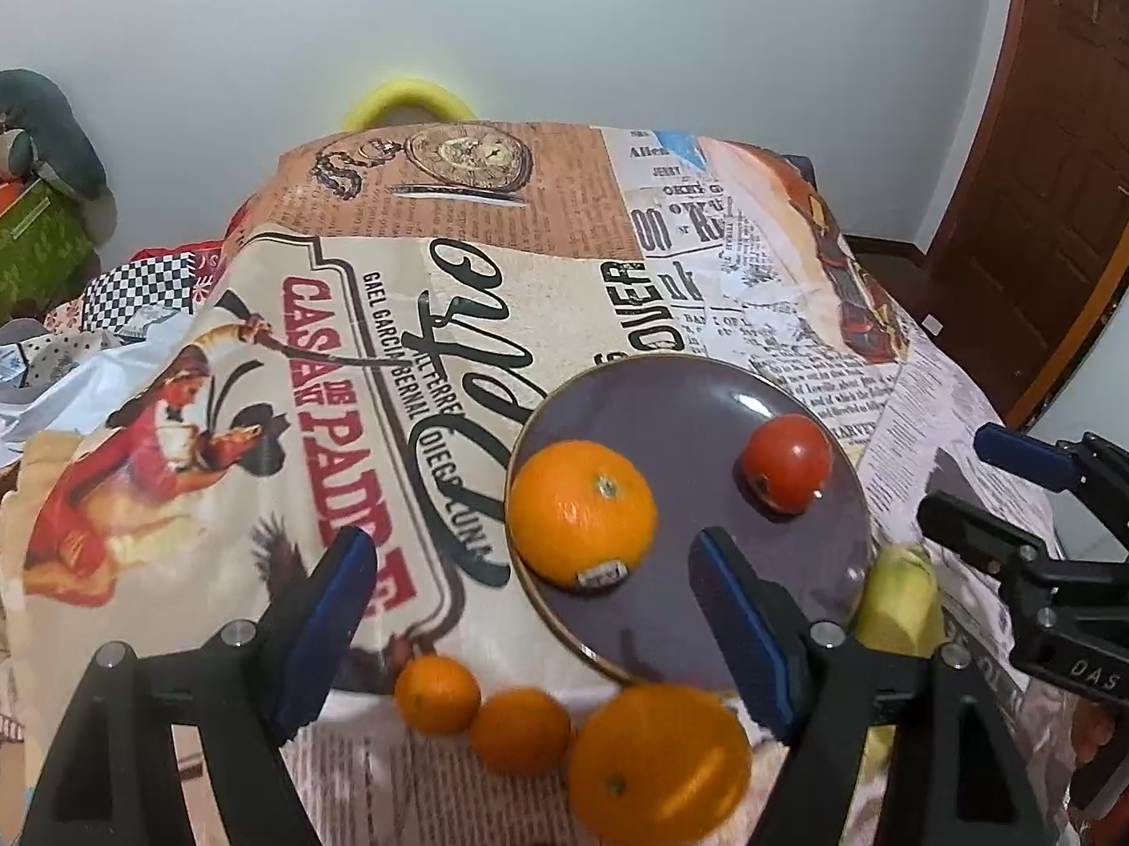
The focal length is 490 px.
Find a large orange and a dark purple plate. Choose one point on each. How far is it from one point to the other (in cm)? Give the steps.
Large orange: at (580, 507), depth ≈ 18.4 cm
Dark purple plate: at (682, 417), depth ≈ 27.5 cm
Gap in the image plane ≈ 7.5 cm
Depth gap = 27.5 − 18.4 = 9.1 cm
Straight-line distance = √(gap in the image plane² + depth gap²) = √(7.5² + 9.1²) = 11.8 cm
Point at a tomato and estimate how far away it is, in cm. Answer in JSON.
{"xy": [784, 460], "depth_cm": 21.7}
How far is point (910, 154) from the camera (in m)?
1.31
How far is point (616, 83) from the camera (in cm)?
107.4
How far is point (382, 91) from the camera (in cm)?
95.4
